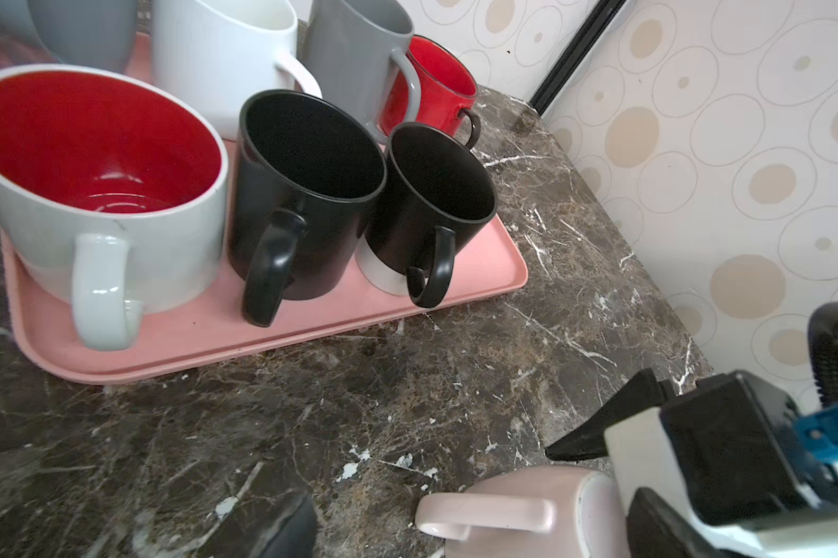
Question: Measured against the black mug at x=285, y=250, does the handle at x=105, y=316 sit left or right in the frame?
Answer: Left.

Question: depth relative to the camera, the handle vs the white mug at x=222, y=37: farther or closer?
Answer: Closer.

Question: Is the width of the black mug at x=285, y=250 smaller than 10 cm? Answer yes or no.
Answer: Yes.

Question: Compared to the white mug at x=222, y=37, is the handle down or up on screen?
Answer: Down.

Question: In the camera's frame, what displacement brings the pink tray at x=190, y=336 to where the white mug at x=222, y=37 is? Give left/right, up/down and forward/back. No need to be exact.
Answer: Right: 0 cm; up: 18 cm; forward: 3 cm.

